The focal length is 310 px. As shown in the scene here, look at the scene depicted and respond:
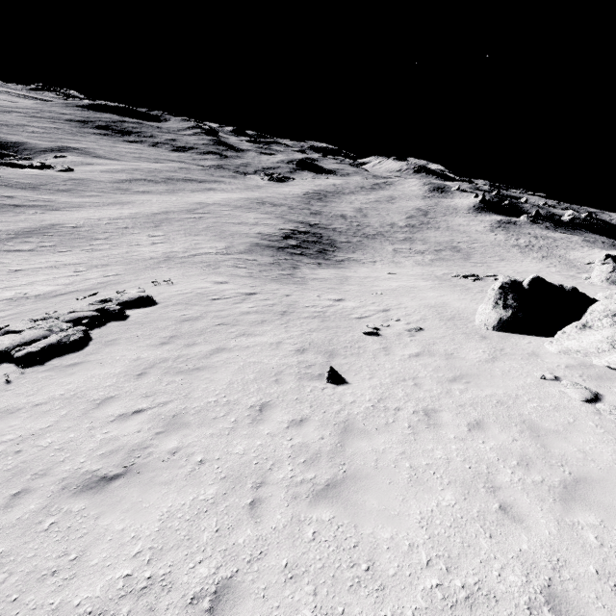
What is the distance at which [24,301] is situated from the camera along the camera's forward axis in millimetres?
19125

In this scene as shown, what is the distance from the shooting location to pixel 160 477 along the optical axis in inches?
229

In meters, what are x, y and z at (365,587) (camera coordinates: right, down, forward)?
(0.76, 3.69, 4.07)

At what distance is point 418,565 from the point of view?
4.32 meters

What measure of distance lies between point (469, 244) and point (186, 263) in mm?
55182

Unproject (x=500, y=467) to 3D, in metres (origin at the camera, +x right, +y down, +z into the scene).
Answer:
(3.77, 3.11, 6.01)

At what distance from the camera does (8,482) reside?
18.6 ft

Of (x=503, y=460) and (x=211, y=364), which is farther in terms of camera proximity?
(x=211, y=364)

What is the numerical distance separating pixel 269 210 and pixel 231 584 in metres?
60.7

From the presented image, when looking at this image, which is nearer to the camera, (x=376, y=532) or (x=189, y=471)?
(x=376, y=532)

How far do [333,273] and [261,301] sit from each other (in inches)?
527

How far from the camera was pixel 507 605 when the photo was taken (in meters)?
3.84

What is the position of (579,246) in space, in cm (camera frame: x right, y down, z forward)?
(5457, -1227, 6181)

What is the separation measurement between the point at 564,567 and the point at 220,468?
5.57 metres

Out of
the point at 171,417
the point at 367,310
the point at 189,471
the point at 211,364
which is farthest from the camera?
the point at 367,310

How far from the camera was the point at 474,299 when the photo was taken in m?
20.4

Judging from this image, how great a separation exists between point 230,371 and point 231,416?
7.67 feet

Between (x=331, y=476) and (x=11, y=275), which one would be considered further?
(x=11, y=275)

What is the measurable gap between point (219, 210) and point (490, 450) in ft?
169

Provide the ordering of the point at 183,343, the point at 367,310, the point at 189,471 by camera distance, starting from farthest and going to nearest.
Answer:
the point at 367,310 > the point at 183,343 > the point at 189,471

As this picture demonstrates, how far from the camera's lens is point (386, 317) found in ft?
53.5

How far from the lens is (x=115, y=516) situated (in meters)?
5.07

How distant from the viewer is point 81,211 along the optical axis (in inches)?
1767
